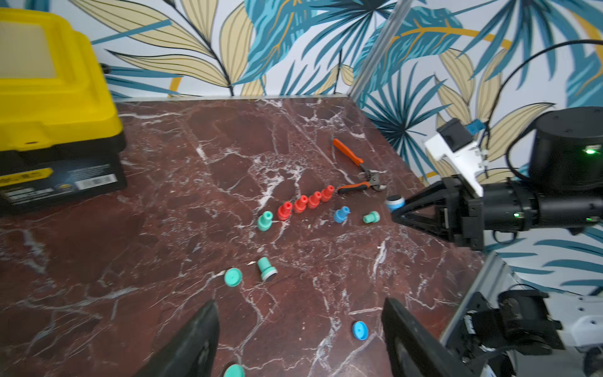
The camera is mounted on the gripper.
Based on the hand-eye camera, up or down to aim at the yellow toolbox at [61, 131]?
up
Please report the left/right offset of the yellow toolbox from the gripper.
left by 25.7 cm
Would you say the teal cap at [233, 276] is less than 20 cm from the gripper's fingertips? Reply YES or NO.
NO
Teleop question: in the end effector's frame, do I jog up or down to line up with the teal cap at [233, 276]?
down
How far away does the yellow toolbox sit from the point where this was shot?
~22.6 cm
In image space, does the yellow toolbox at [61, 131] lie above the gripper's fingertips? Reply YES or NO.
YES
